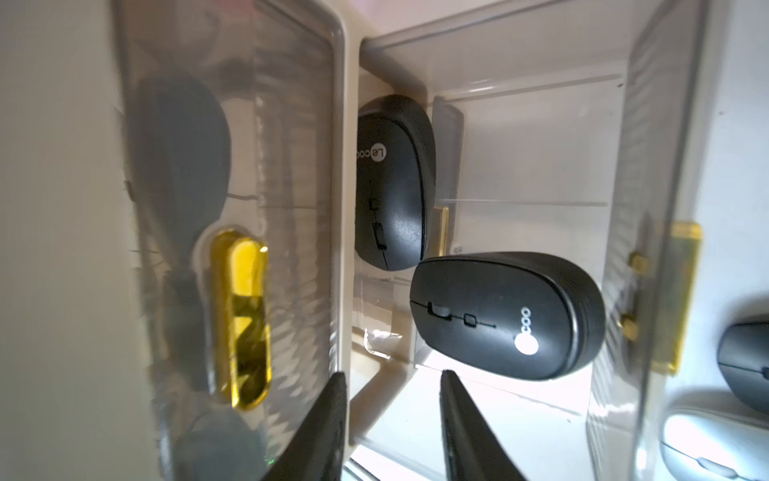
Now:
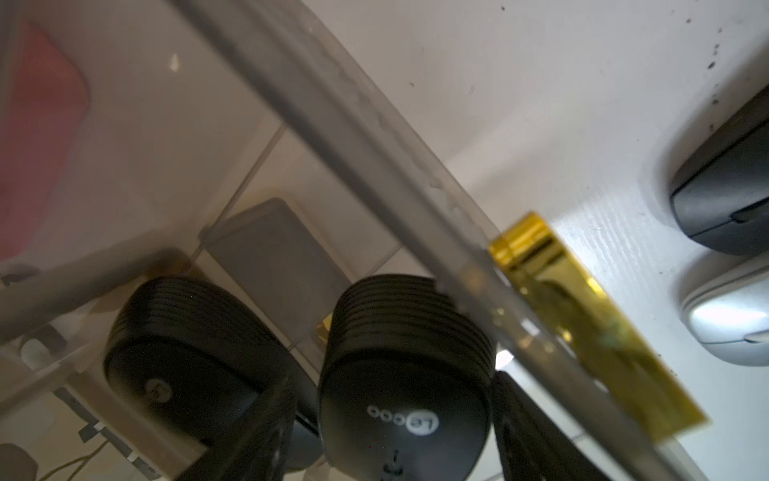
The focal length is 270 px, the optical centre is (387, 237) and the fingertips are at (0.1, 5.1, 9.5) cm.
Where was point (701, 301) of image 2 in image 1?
[688, 412]
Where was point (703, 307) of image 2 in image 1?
[684, 417]
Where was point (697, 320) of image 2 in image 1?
[669, 422]
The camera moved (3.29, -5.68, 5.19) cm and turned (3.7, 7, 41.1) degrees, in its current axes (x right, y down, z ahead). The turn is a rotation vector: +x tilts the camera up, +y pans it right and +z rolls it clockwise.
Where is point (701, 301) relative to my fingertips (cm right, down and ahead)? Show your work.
Match in image 1: (688, 412)
Lens distortion: small
With the camera's turn undone = (688, 412) rotated by (-3.7, -7, -41.1) degrees = (667, 204)
Shift in y = 204 - 301 = -97 px
Pixels from centre = 204 - 237 = -33 px
Depth = (focal length × move down - pixels from centre × move ahead) / shift = (270 × (-5.68) - (-33) × 5.19) / (-97) = (-1533.6 - (-171.27)) / (-97) = -1362.33 / (-97) = 14.0 cm
Right of the camera ≈ 16.3 cm
Down from the camera ≈ 3.1 cm
From the fingertips = (right, down, depth) - fingertips = (16.3, 3.1, 14.0) - (0.1, 5.1, 9.5) = (16.2, -2.0, 4.5) cm
If I closed now, would that point be between the fingertips? no
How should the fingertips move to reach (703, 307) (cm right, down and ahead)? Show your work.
Match in image 1: (684, 417)
Lens distortion: small
With the camera's turn undone = (684, 417) rotated by (-3.7, -7, -41.1) degrees = (668, 210)
Shift in y = 210 - 307 = -97 px
Pixels from centre = 210 - 237 = -27 px
Depth = (focal length × move down - pixels from centre × move ahead) / shift = (270 × (-5.68) - (-27) × 5.19) / (-97) = (-1533.6 - (-140.13)) / (-97) = -1393.47 / (-97) = 14.4 cm
Right of the camera ≈ 16.9 cm
Down from the camera ≈ 3.5 cm
From the fingertips = (right, down, depth) - fingertips = (16.9, 3.5, 14.4) - (0.1, 5.1, 9.5) = (16.8, -1.6, 4.9) cm
If I closed now, would that point be between the fingertips? no
